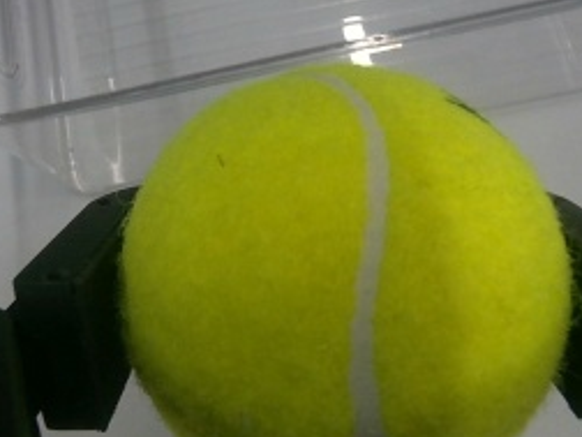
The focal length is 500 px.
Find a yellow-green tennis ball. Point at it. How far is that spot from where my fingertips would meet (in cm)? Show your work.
Where the fingertips would meet: pixel (327, 257), depth ≈ 11.2 cm
Yellow-green tennis ball: pixel (347, 276), depth ≈ 6.0 cm
Ahead = object depth - fingertip depth = 6.0 - 11.2 = -5.2 cm
Right of the fingertips ≈ -0.2 cm
Down from the fingertips ≈ -0.1 cm
Straight-line distance = sqrt(ahead^2 + right^2 + down^2) = sqrt((-5.2)^2 + (-0.2)^2 + (-0.1)^2) = 5.2 cm
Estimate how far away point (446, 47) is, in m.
0.20
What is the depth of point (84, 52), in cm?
22.1
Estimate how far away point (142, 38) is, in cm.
22.2
